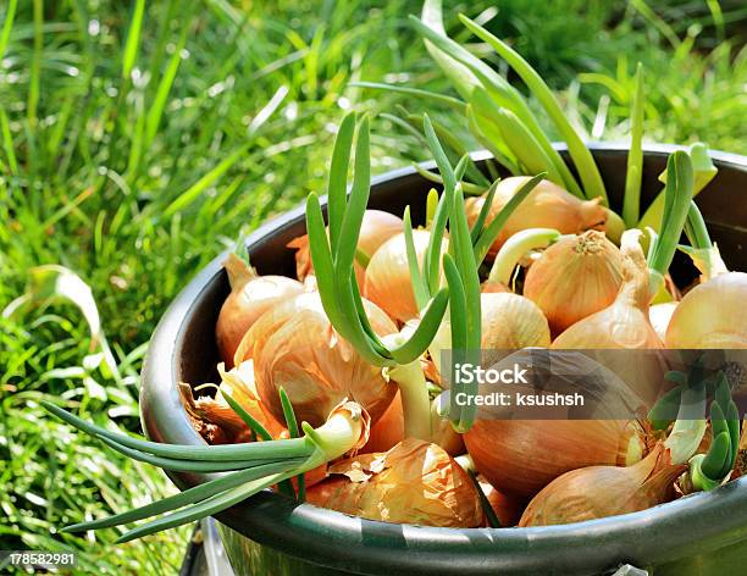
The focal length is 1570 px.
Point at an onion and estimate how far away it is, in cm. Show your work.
Pixel: (548, 449)
Endpoints: (472, 457), (643, 439)
Apparent span = √((643 − 472)² + (457 − 439)²) = 172 px
True span ≈ 6.8 cm
Depth = focal length × true span / apparent span = 1570 × 6.8 / 172 = 62.1 cm
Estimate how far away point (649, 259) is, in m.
0.695
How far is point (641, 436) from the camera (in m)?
0.621
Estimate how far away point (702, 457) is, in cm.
58.4
